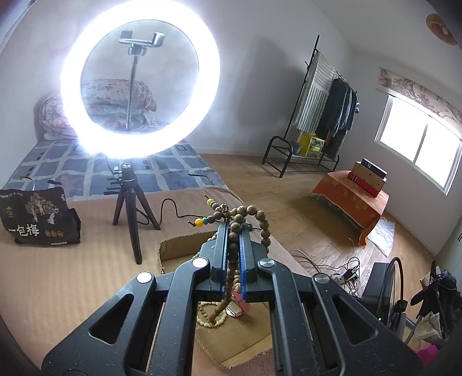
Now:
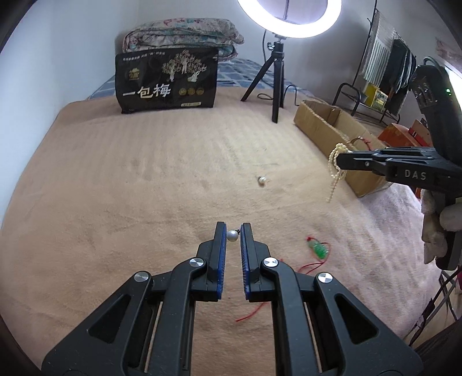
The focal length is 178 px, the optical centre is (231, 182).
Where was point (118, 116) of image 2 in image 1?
[12, 246]
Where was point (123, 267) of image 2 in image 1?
out of view
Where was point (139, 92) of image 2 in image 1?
[18, 230]
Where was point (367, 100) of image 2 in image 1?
[301, 150]
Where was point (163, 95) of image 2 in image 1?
[35, 234]
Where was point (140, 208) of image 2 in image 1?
out of view
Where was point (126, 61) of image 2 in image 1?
[1, 198]
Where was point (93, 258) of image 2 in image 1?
out of view
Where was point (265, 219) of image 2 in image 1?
out of view
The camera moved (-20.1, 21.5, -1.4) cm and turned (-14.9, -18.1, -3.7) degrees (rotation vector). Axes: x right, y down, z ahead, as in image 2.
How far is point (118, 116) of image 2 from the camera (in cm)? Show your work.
In image 1: (12, 246)
Lens distortion: too large to triangulate
Depth ≈ 32.9 cm
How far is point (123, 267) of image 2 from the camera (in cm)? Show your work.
In image 1: out of view, so can't triangulate
Depth ≈ 13.8 cm
